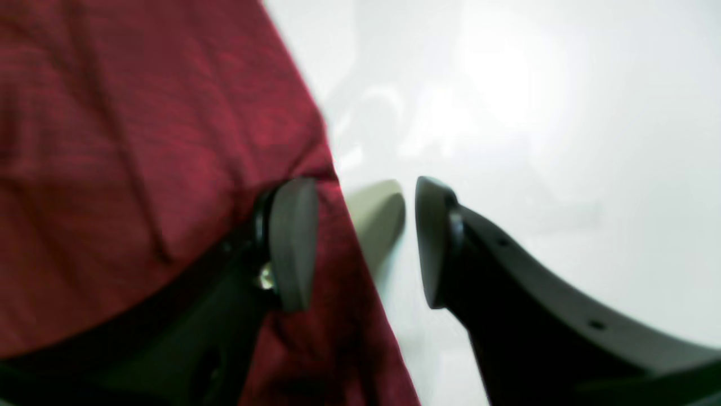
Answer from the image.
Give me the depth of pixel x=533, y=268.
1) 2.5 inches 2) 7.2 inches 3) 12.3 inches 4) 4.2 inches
1) 2.5 inches
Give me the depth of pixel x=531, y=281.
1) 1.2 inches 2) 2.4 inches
2) 2.4 inches
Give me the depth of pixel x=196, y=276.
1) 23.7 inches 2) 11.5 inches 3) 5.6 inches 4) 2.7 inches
4) 2.7 inches
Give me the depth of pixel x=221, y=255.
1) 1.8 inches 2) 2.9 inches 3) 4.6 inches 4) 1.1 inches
2) 2.9 inches
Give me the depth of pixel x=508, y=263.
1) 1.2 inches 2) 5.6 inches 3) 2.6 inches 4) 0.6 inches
3) 2.6 inches
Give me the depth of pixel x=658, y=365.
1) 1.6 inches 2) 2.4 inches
1) 1.6 inches
